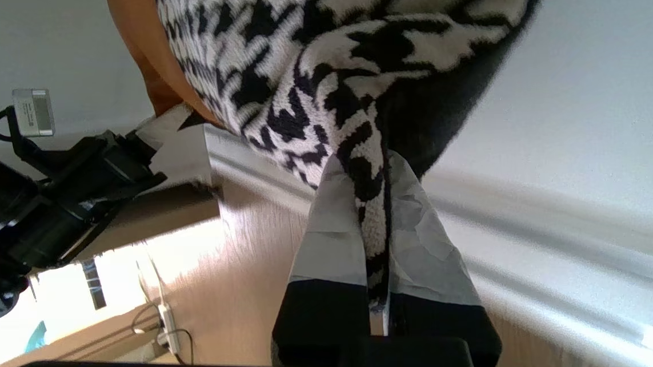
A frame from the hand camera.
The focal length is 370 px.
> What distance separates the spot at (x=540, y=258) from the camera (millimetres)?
239 mm
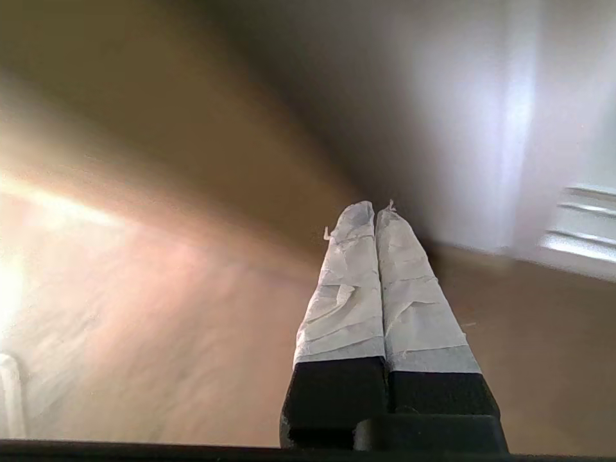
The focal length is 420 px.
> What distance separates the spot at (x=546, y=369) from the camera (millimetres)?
588 mm
